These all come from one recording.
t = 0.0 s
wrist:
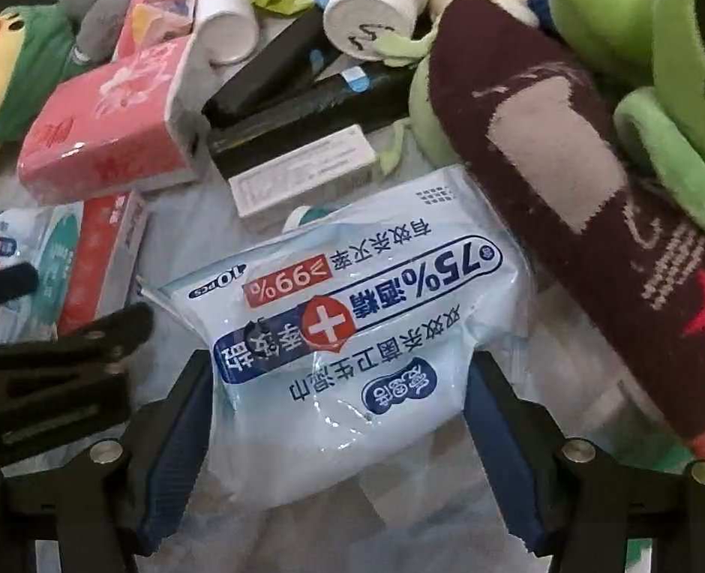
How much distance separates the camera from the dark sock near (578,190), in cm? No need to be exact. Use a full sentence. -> The estimated depth of the dark sock near (578,190) from the camera is 11 centimeters.
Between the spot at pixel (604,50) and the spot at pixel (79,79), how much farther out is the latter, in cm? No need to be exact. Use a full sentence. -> The offset in depth of the spot at pixel (79,79) relative to the spot at pixel (604,50) is 10 centimeters.
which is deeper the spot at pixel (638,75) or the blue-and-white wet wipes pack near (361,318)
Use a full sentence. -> Of the spot at pixel (638,75) and the blue-and-white wet wipes pack near (361,318), the one farther from the camera is the spot at pixel (638,75).
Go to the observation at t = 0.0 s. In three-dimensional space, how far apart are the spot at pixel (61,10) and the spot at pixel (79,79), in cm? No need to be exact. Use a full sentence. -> Between the spot at pixel (61,10) and the spot at pixel (79,79), the distance is 8 centimeters.
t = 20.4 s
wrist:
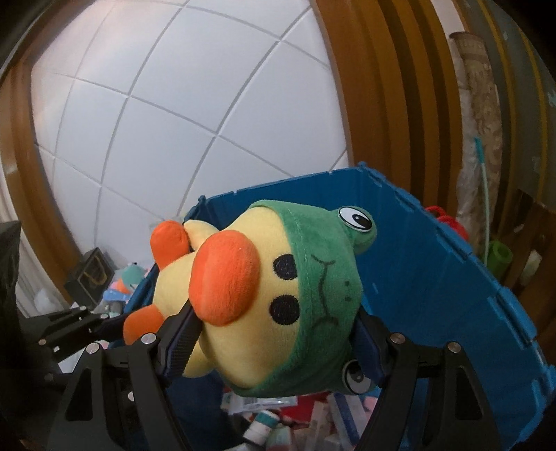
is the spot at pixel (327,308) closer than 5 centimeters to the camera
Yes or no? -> No.
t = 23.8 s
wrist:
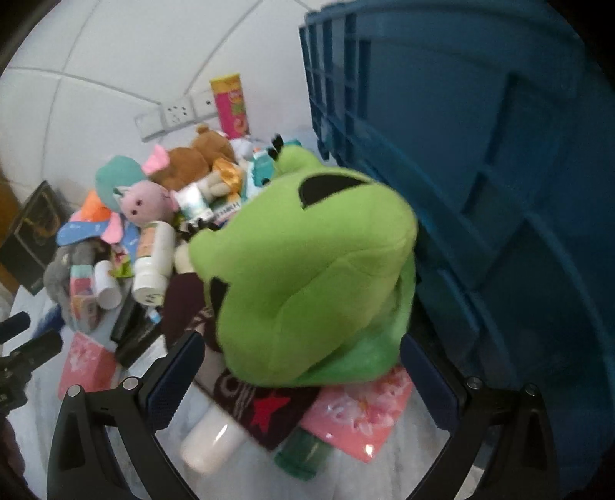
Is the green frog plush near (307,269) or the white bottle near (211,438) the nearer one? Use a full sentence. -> The green frog plush near (307,269) and the white bottle near (211,438) differ in depth, and the closer of them is the green frog plush.
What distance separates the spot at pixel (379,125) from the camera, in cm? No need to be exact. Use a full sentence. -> From the lens, the spot at pixel (379,125) is about 14 centimeters away.
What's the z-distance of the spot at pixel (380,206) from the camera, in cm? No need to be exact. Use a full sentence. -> From the viewpoint of this photo, the spot at pixel (380,206) is 10 centimeters away.
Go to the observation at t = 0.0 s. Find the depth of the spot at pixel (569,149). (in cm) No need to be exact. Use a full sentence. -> The camera sees the spot at pixel (569,149) at a depth of 11 centimeters.
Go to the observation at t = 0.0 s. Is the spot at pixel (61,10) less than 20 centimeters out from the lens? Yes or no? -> No.
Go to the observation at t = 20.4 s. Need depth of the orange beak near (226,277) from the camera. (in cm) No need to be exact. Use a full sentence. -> The distance between the camera and the orange beak near (226,277) comes out to 9 centimeters.
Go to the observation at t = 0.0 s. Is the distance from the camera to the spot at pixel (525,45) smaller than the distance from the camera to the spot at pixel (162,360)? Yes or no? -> Yes.
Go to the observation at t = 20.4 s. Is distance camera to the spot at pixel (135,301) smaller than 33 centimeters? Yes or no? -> Yes.
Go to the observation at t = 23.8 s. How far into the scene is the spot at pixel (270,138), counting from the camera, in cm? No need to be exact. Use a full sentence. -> The spot at pixel (270,138) appears at a camera distance of 57 centimeters.
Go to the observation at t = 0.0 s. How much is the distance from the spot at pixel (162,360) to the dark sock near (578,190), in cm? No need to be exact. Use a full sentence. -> The straight-line distance between the spot at pixel (162,360) and the dark sock near (578,190) is 19 centimeters.
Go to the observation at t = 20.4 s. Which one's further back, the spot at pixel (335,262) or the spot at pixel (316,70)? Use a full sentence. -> For the spot at pixel (335,262) versus the spot at pixel (316,70), the deeper object is the spot at pixel (316,70).
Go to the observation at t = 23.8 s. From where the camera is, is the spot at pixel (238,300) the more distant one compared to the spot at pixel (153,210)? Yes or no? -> No.
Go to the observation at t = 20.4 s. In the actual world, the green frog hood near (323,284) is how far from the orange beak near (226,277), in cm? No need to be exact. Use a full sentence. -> The distance from the green frog hood near (323,284) to the orange beak near (226,277) is 4 centimeters.
